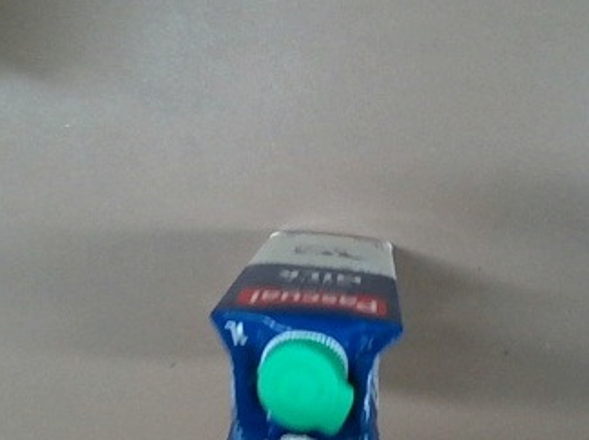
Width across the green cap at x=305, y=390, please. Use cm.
3.3 centimetres, roughly.
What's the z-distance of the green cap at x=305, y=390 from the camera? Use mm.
The camera is 242 millimetres from the green cap at x=305, y=390.
